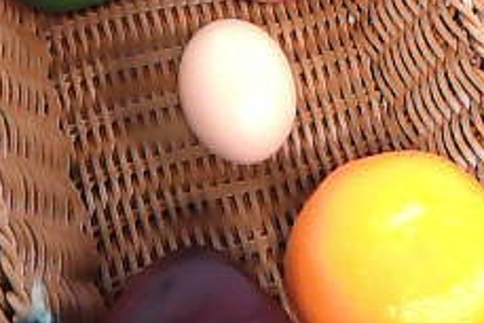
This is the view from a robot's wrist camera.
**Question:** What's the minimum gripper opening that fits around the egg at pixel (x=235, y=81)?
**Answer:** 4.3 cm

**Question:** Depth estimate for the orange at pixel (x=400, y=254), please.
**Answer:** 30.2 cm

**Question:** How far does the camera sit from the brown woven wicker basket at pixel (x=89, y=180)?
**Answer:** 37.1 cm

